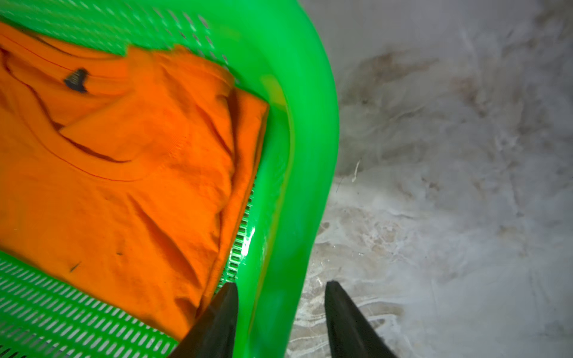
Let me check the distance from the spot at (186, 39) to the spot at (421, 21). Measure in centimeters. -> about 16.3 cm
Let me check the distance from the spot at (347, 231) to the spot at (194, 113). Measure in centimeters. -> about 14.8 cm
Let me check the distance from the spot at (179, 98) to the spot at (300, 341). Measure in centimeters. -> about 22.0 cm
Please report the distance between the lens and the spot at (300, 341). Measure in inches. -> about 7.5 in
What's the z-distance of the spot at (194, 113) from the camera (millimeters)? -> about 138 mm
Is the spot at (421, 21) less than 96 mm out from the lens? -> no
